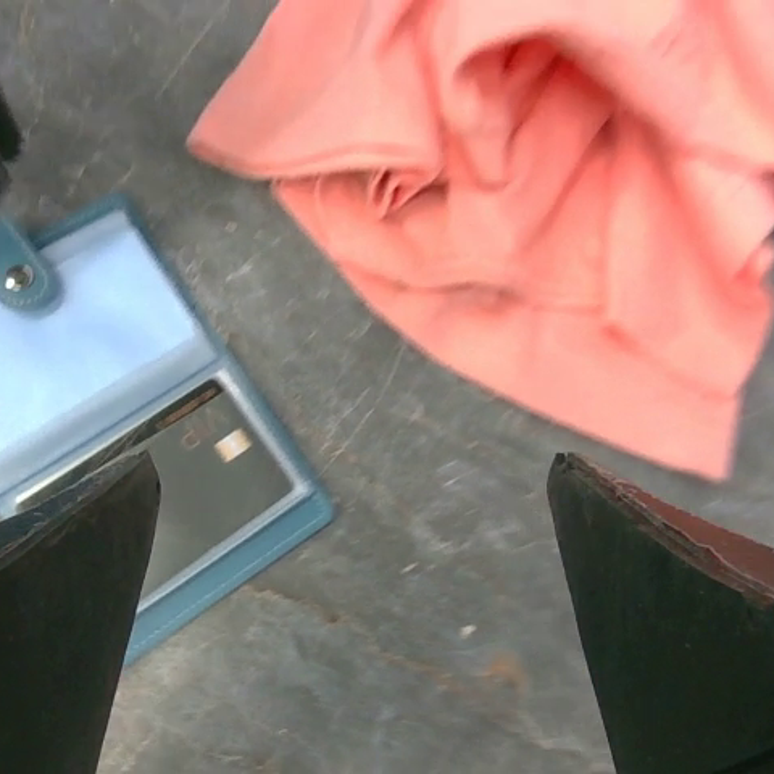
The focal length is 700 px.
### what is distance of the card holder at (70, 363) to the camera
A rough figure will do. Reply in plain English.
Estimated at 26cm.

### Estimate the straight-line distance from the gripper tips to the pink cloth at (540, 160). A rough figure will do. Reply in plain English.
19cm in a straight line.

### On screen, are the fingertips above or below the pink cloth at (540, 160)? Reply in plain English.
The fingertips appear below the pink cloth at (540, 160) in the image.

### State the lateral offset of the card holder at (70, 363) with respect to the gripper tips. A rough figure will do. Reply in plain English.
About 11cm to the left, I think.

